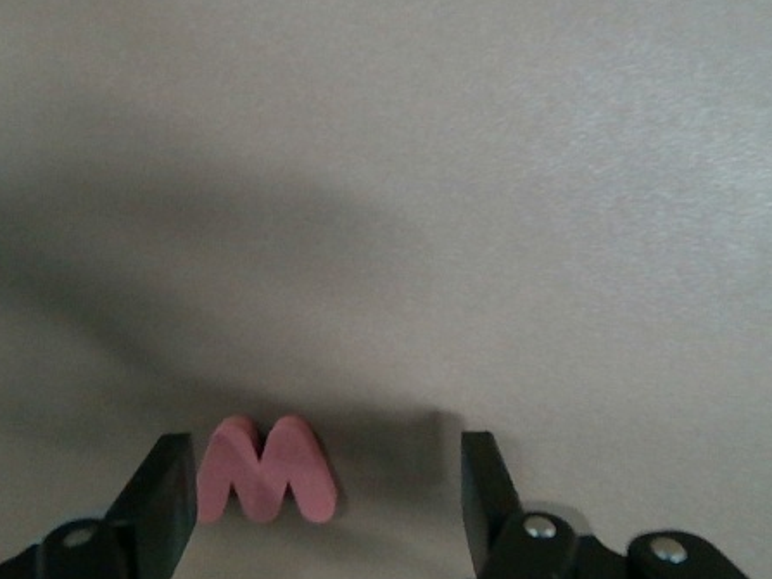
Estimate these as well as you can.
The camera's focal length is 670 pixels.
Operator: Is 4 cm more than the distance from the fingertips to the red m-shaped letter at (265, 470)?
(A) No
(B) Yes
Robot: B
